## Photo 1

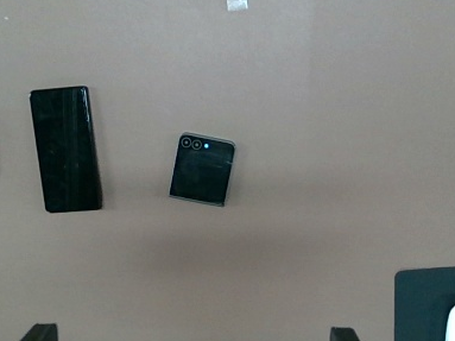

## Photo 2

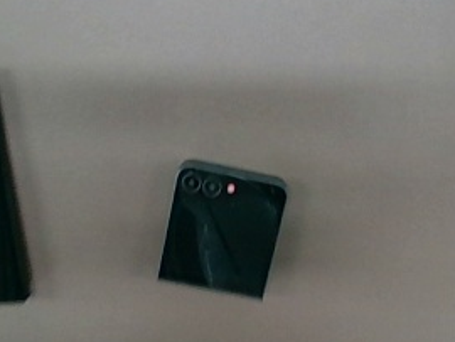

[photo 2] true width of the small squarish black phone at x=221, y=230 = 70 mm
